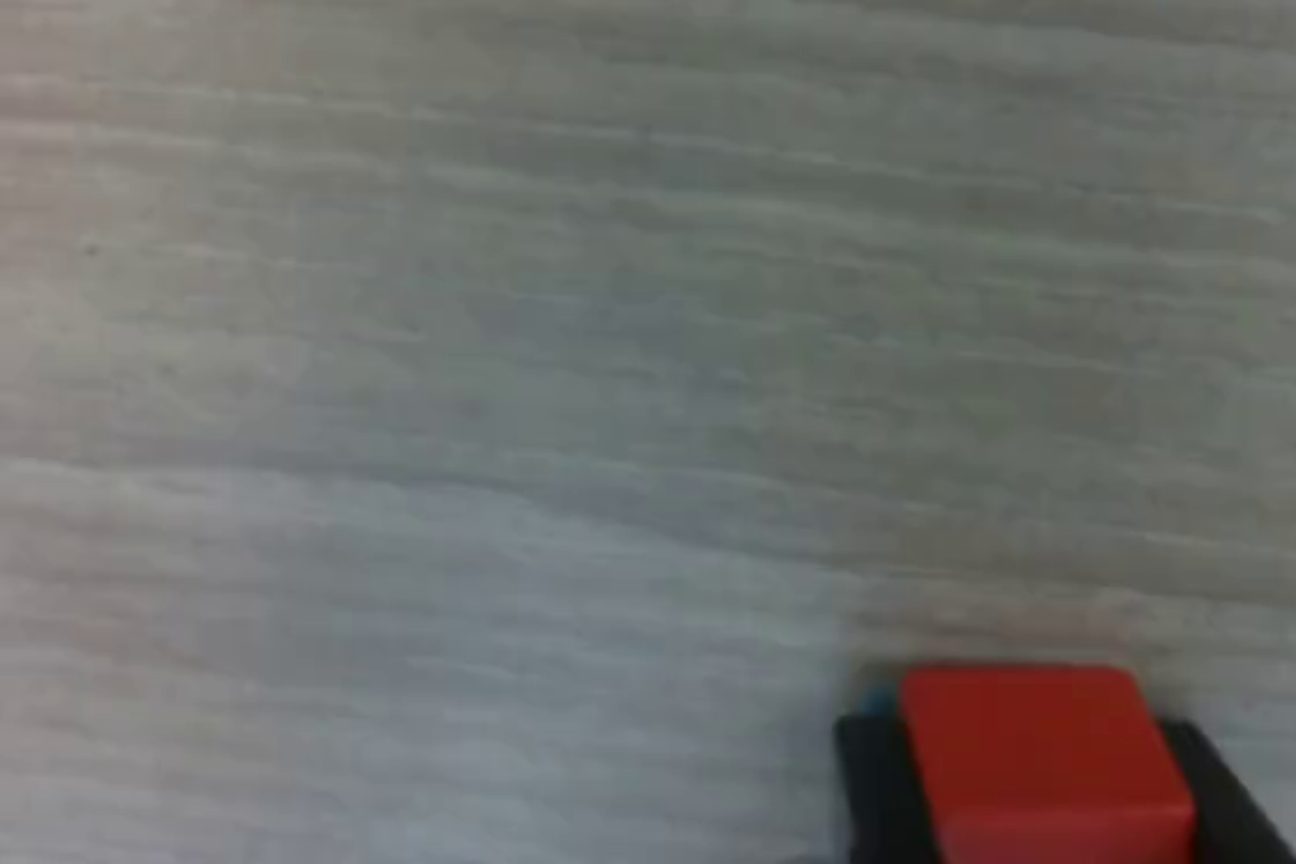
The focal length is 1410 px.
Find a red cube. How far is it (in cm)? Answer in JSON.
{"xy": [1045, 761], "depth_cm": 14.3}
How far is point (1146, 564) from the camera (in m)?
0.156
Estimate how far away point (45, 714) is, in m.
0.181
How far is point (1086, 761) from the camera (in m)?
0.143
